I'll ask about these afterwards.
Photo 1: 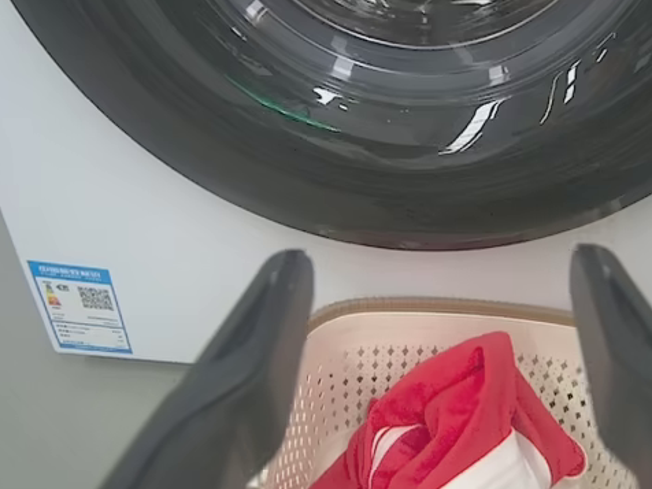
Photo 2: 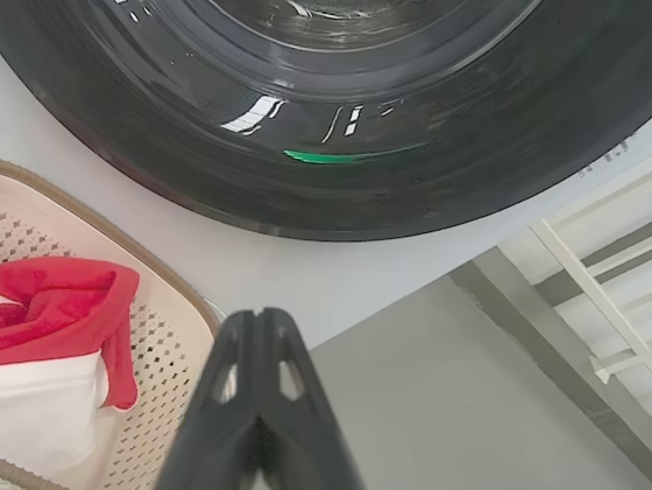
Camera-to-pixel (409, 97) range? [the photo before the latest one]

About 0.459 m from the camera.

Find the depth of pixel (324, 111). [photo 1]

Roughly 0.463 m.

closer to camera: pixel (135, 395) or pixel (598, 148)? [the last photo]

The closer one is pixel (598, 148).

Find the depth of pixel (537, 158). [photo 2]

I'd estimate 0.414 m.

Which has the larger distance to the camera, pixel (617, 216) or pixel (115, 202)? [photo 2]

Pixel (617, 216) is deeper.

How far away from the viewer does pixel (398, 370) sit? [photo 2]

Somewhere near 1.167 m.

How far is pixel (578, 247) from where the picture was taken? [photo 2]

Pixel (578, 247) sits about 1.728 m away.

